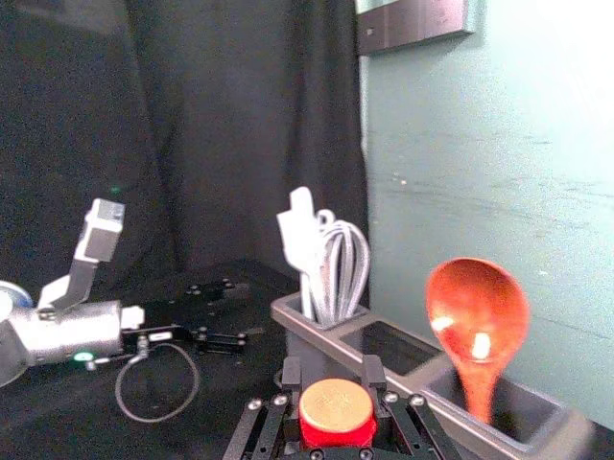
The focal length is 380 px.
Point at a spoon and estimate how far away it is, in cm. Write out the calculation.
Position in the image: (476, 304)
Opposite edges: (446, 352), (529, 315)
Span in the image = sqrt((529 - 446)^2 + (352 - 315)^2) = 91 px
Real span: about 5.6 cm
Depth = focal length * real span / span in the image = 380 * 5.6 / 91 = 23.4 cm
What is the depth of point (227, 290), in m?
0.478
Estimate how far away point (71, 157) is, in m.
0.703
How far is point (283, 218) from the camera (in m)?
0.319
